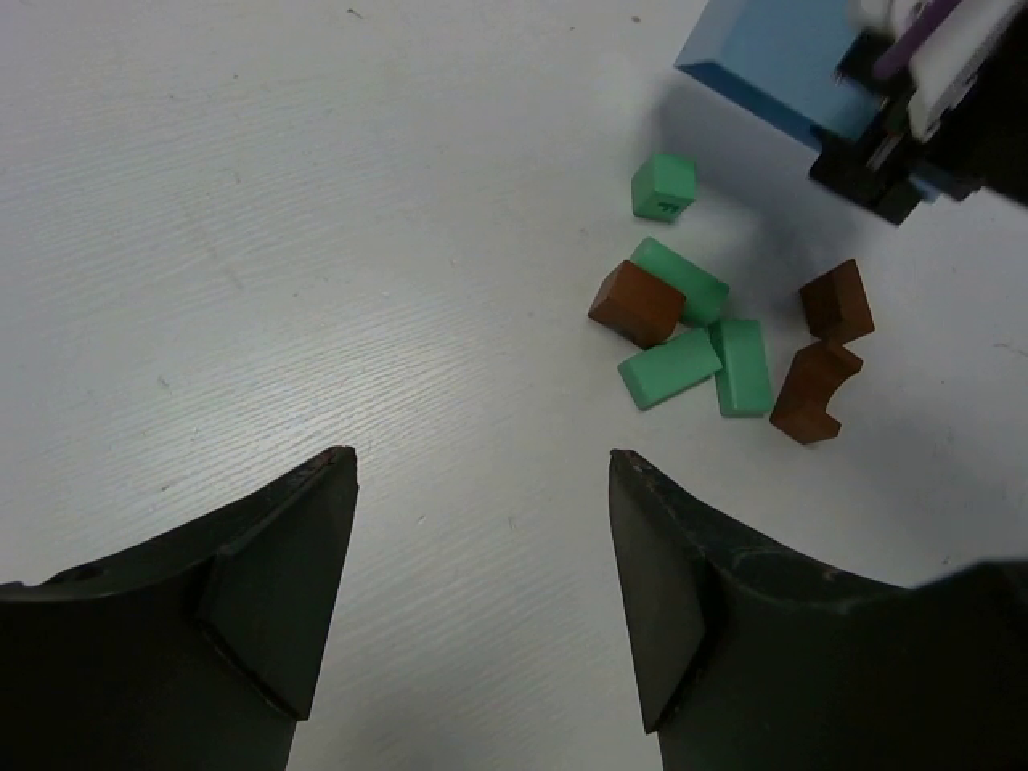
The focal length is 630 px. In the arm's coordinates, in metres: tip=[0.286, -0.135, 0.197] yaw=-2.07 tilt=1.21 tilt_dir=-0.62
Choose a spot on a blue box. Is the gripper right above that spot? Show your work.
Blue box: pixel (787, 57)
Where the gripper would land: (383, 529)
Offset right in the picture ≈ 0.186 m
Offset up in the picture ≈ 0.242 m
Picture right, in the arm's axes = (cos(yaw), sin(yaw)) = (cos(-2.07), sin(-2.07)) = (-0.479, -0.878)
Picture up, in the arm's axes = (-sin(yaw), cos(yaw)) = (0.878, -0.479)
Move = offset right · picture right + offset up · picture up = 0.186 · (-0.479, -0.878) + 0.242 · (0.878, -0.479) = (0.123, -0.279) m
New position = tip + move = (0.286, -0.135) + (0.123, -0.279) = (0.409, -0.414) m
Distance to move = √(0.123² + (-0.279)²) = 0.305 m
Lined up (within 0.02 m)? 0.305 ≥ 0.02, so no
